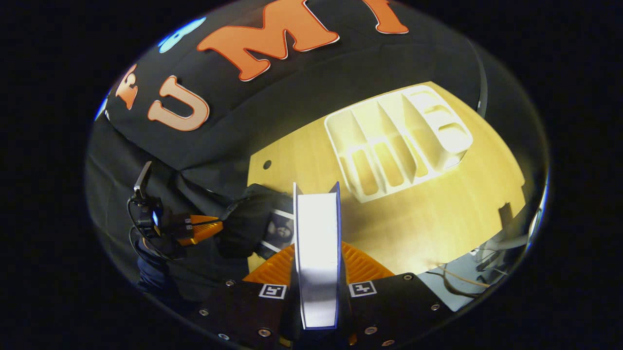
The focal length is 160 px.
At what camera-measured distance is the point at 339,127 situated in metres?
0.431

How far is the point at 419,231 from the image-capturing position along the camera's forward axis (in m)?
0.318

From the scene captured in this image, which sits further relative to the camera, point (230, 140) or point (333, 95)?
point (230, 140)

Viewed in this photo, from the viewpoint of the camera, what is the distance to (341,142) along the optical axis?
47.9 cm

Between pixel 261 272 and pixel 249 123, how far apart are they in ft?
2.218

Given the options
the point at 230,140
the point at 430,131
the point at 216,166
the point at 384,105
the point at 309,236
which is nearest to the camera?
the point at 309,236

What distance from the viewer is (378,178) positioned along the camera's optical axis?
43.9cm

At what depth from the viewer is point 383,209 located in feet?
1.309

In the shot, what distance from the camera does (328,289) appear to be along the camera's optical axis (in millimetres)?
96

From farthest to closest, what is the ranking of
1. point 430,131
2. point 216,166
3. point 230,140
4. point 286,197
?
point 216,166 → point 230,140 → point 286,197 → point 430,131

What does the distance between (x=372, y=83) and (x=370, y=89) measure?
34mm

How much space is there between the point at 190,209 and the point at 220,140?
511mm

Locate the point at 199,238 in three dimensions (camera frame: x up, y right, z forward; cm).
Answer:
(-13.7, -22.9, 23.1)

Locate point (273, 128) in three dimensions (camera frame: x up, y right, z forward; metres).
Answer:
(0.273, -0.185, 0.684)

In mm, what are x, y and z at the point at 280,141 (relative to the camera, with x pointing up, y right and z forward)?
(223, -171, 786)

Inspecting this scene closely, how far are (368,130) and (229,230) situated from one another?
1.671 ft

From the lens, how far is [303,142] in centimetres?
69.0

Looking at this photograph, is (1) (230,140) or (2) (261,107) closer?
(2) (261,107)

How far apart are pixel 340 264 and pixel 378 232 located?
33.5 cm

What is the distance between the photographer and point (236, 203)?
341mm

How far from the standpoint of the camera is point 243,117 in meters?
0.563

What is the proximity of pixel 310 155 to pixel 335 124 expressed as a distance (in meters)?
0.241
